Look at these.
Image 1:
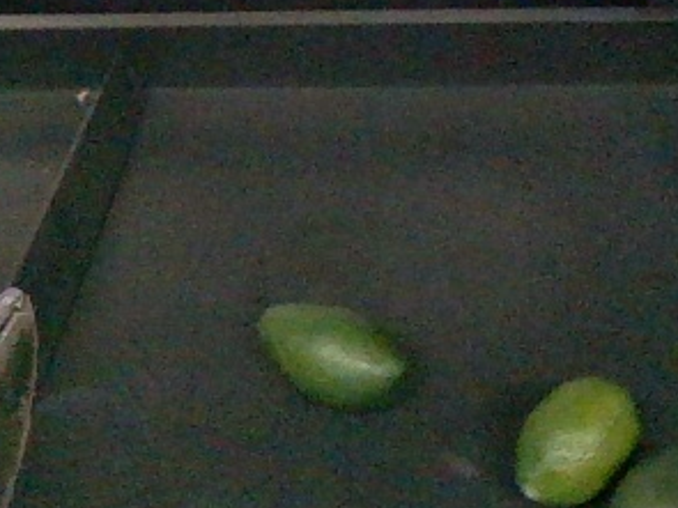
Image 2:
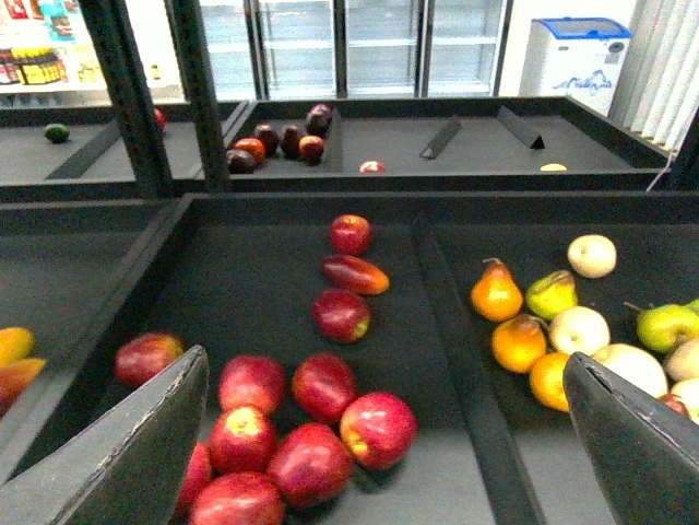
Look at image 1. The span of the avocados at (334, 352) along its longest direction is 9.3 cm.
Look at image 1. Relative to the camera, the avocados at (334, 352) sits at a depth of 56.3 cm.
